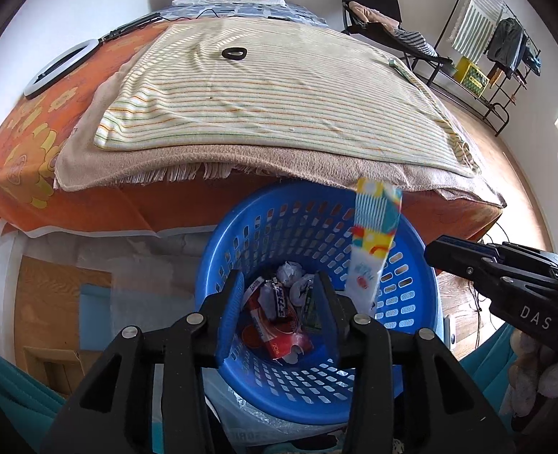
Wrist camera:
**If you stretched a string from the spot at (291, 324) straight to the spot at (218, 229), how long would it be?
a. 447 mm
b. 256 mm**
b. 256 mm

**distance from camera to the spot at (150, 67)?
a. 492 mm
b. 313 mm
c. 199 mm**
c. 199 mm

**The spot at (390, 100) and the spot at (421, 284): which of them is farther from the lens?
a. the spot at (421, 284)
b. the spot at (390, 100)**
b. the spot at (390, 100)

**Compute the depth of the spot at (218, 229) in camera coordinates.
a. 399 mm
b. 189 mm
c. 1776 mm
d. 842 mm**
b. 189 mm

